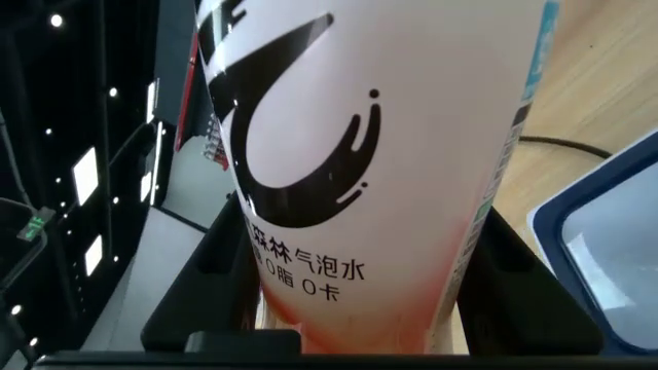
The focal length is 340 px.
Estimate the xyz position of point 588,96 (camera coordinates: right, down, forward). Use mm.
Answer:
(217, -73, 281)

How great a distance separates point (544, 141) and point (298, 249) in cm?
31.2

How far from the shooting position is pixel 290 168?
2.40 inches

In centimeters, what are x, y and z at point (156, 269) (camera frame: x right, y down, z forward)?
(-37.2, 18.7, 72.3)

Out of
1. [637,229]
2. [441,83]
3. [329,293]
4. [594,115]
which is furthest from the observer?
[594,115]

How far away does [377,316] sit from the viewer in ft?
0.249

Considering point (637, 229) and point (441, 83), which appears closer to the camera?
point (441, 83)

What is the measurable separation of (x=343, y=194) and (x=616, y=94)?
303 millimetres

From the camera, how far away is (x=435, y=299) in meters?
0.077

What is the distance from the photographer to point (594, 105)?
27.1cm

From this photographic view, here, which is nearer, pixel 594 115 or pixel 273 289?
pixel 273 289

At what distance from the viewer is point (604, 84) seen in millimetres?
271

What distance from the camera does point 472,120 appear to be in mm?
54

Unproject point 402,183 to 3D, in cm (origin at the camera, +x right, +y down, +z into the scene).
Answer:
(1.3, 0.0, 5.9)

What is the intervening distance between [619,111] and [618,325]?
0.178m

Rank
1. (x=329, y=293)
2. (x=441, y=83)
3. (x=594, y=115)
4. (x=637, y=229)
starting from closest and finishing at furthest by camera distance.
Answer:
(x=441, y=83) < (x=329, y=293) < (x=637, y=229) < (x=594, y=115)

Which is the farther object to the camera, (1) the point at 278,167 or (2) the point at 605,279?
(2) the point at 605,279

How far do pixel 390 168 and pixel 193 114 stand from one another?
259.2cm

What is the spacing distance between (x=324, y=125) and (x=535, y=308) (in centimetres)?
5.7

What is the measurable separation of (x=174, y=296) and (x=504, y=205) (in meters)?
0.320

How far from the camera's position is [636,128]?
0.771 feet

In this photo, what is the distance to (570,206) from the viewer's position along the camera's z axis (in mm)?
185

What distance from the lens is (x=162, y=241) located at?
67.7 centimetres
